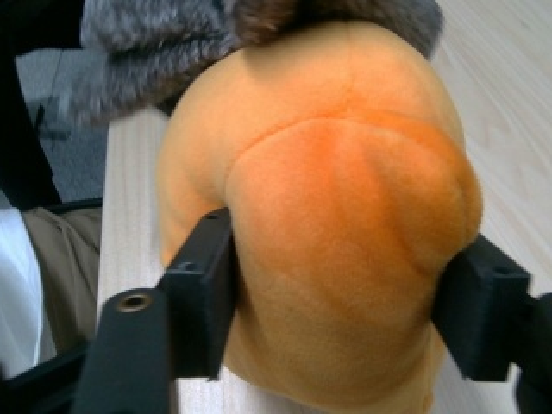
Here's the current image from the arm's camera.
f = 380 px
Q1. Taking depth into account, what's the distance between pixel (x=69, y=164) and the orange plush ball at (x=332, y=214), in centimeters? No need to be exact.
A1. 128

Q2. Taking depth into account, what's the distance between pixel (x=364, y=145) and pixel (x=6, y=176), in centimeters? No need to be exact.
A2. 50

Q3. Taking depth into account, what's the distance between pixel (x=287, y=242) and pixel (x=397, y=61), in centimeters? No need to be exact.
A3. 4

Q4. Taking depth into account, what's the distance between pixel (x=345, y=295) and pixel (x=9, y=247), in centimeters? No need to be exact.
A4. 29

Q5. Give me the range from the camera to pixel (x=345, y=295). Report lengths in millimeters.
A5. 73

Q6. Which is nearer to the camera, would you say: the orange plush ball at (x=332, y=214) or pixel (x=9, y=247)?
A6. orange plush ball at (x=332, y=214)

